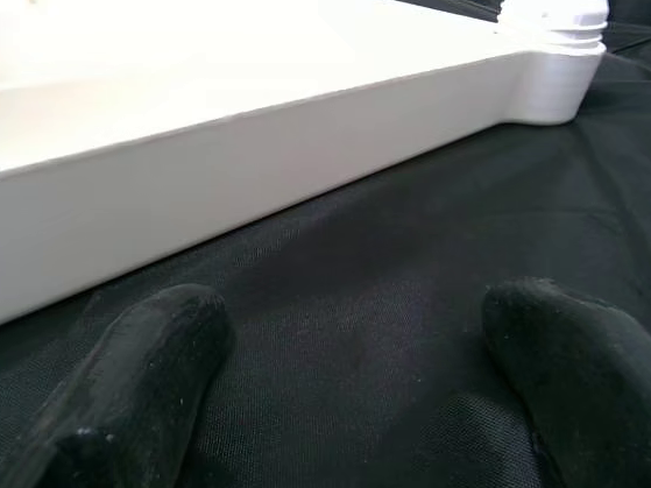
Input: As seen in the photo, which lies farther from the camera: the surface at (316, 450) or the surface at (195, 122)?
Output: Probably the surface at (195, 122).
Input: Estimate the true distance between the surface at (316, 450) and the surface at (69, 276). A rough figure will do.
Output: ~7 centimetres
Input: Verify: the surface at (69, 276) has smaller depth from the camera than the surface at (135, 483).
Output: No
